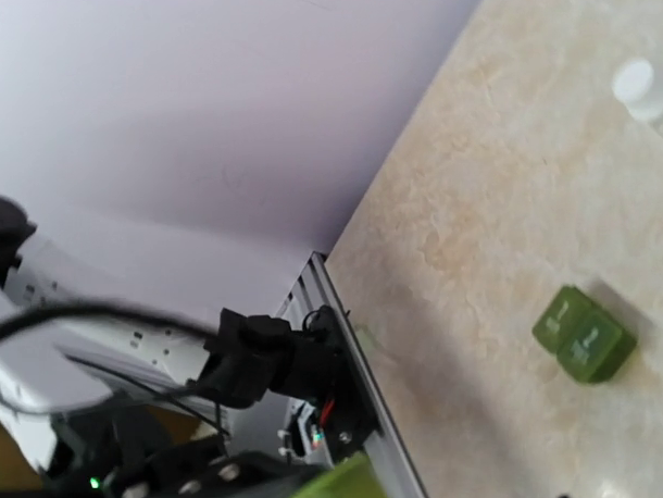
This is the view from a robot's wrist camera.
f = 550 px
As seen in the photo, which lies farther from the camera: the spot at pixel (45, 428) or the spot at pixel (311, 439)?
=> spot at pixel (311, 439)
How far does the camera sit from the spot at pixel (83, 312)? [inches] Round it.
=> 18
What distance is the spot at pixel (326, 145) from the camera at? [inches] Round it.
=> 28
